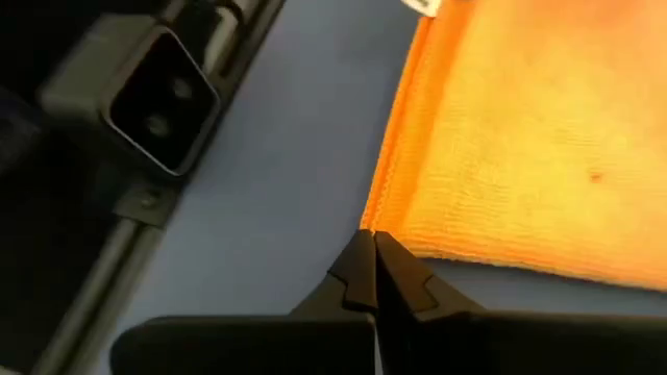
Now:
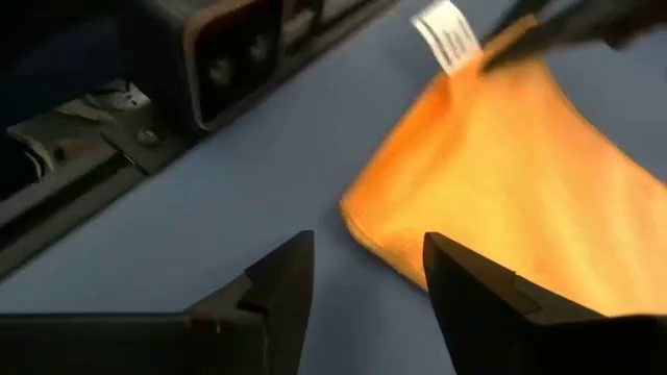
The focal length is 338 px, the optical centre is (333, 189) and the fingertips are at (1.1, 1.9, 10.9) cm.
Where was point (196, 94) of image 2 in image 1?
[148, 153]
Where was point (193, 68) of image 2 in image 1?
[127, 136]
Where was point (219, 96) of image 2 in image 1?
[173, 145]
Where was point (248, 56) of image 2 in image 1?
[177, 99]
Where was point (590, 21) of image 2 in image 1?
out of view
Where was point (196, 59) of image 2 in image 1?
[122, 130]
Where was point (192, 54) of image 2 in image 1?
[117, 127]
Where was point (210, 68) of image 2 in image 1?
[147, 125]
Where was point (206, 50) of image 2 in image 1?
[130, 116]
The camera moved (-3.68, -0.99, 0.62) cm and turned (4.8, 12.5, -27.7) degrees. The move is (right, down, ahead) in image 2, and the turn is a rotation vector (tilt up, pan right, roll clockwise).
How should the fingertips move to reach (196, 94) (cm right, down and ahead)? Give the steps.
Same point in image 1: (148, 153)
Lens distortion: small
Without the rotation = (148, 153) rotated by (-4.8, -12.5, 27.7) degrees = (84, 66)
Disparity in x = 84 − 196 = -112 px
Pixels from centre = 84 − 333 = -249 px
Depth = (focal length × move right − pixels from centre × move ahead) ÷ disparity = (338 × (-3.68) − (-249) × 0.62) ÷ (-112) = (-1243.84 − (-154.38)) ÷ (-112) = -1089.46 ÷ (-112) = 9.7 cm
Right of the camera = (x − centre x) × depth ÷ focal length = (196 − 333) × 9.7 ÷ 338 = -3.9 cm
Down from the camera = (y − centre y) × depth ÷ focal length = (94 − 189) × 9.7 ÷ 338 = -2.7 cm
From the fingertips = (right, down, depth) − fingertips = (-3.9, -2.7, 9.7) − (1.1, 1.9, 10.9) = (-5.0, -4.6, -1.2) cm
If I closed now, would that point be between the fingertips? no
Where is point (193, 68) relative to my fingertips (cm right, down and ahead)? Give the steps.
Same point in image 1: (127, 136)
Lens distortion: small
Without the rotation = (127, 136) rotated by (-4.8, -12.5, 27.7) degrees = (71, 37)
Disparity in x = 71 − 193 = -122 px
Pixels from centre = 71 − 333 = -262 px
Depth = (focal length × move right − pixels from centre × move ahead) ÷ disparity = (338 × (-3.68) − (-262) × 0.62) ÷ (-122) = (-1243.84 − (-162.44)) ÷ (-122) = -1081.4 ÷ (-122) = 8.9 cm
Right of the camera = (x − centre x) × depth ÷ focal length = (193 − 333) × 8.9 ÷ 338 = -3.7 cm
Down from the camera = (y − centre y) × depth ÷ focal length = (68 − 189) × 8.9 ÷ 338 = -3.2 cm
From the fingertips = (right, down, depth) − fingertips = (-3.7, -3.2, 8.9) − (1.1, 1.9, 10.9) = (-4.8, -5.1, -2.0) cm
If I closed now, would that point be between the fingertips? no
